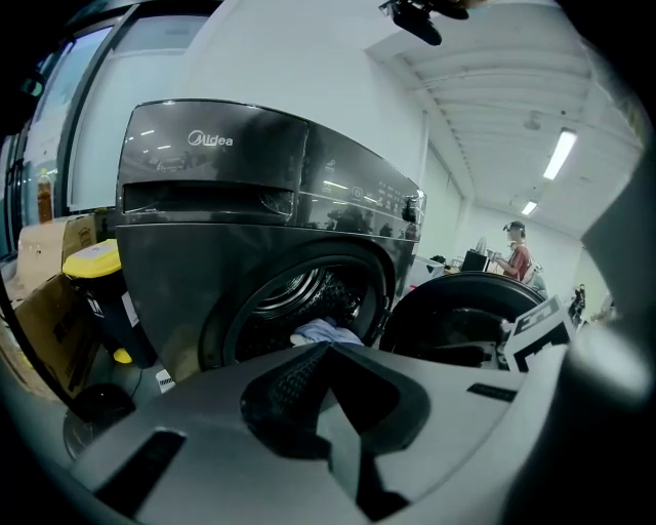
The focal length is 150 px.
distance from camera to the surface at (x=281, y=284)? Use centimeters. No need to be exact. Reply in plain English. -> The surface at (x=281, y=284) lies at roughly 22 cm from the camera.
Is it the surface at (x=318, y=252) or the surface at (x=376, y=128) that's closer to the camera? Reply in plain English. -> Between the surface at (x=318, y=252) and the surface at (x=376, y=128), the one closer to the camera is the surface at (x=318, y=252).
Estimate depth: the surface at (x=390, y=226). Use centimeters. No need to be exact. Reply in plain English. -> The surface at (x=390, y=226) lies at roughly 28 cm from the camera.
Of the surface at (x=337, y=124) and the surface at (x=259, y=170), which sits deeper in the scene? Reply in plain English. -> From the camera's viewpoint, the farther of the surface at (x=337, y=124) and the surface at (x=259, y=170) is the surface at (x=337, y=124).
what's the real distance the surface at (x=390, y=226) to the surface at (x=238, y=334)
Use centimeters. No need to be exact. Reply in plain English. -> Between the surface at (x=390, y=226) and the surface at (x=238, y=334), the distance is 33 cm.
Quick one: depth of the surface at (x=238, y=334)? Use centimeters. No need to be exact. Reply in plain English. -> From the lens, the surface at (x=238, y=334) is about 21 cm away.
The surface at (x=259, y=170) to the surface at (x=281, y=284), how far? Use centimeters. No need to be exact. Reply in plain English. -> The surface at (x=259, y=170) and the surface at (x=281, y=284) are 15 cm apart.
